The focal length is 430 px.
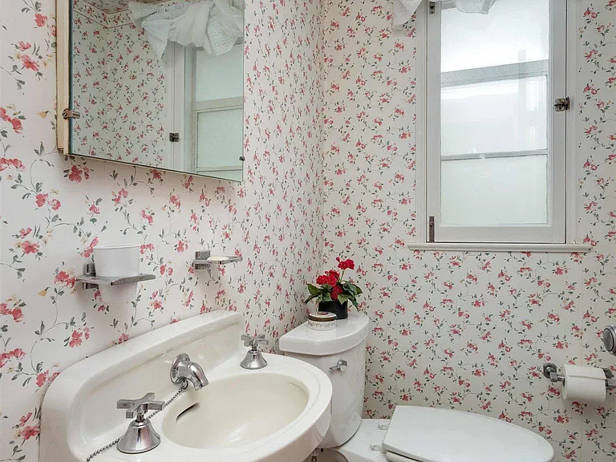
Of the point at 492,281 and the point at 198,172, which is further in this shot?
the point at 492,281

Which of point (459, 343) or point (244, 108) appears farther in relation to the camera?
point (459, 343)

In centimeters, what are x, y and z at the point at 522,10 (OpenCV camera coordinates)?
(91, -93, 180)

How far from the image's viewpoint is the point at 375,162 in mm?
2006

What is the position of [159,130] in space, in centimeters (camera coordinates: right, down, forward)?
(-33, -23, 96)

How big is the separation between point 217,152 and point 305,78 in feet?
2.86

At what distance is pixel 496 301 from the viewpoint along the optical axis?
5.94 ft

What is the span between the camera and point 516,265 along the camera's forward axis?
5.84 feet

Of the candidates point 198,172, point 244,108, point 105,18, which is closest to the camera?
point 105,18

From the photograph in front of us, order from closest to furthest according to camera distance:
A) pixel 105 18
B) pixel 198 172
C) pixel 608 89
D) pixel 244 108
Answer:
pixel 105 18 → pixel 198 172 → pixel 244 108 → pixel 608 89

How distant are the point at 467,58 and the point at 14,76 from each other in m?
1.76

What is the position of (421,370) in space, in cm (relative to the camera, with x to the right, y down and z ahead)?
(51, 63, 192)

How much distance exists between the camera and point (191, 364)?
0.96 m

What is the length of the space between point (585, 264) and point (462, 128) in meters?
0.74

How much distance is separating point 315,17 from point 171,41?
1211mm

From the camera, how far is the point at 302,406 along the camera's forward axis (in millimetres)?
1015

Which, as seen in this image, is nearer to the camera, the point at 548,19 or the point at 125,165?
the point at 125,165

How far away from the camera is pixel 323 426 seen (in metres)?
0.86

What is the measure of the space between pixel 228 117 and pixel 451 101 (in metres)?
1.12

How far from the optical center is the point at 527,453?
1.35 metres

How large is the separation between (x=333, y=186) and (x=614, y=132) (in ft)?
3.81

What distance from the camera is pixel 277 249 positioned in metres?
1.62

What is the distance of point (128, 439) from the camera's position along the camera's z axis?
0.73 meters
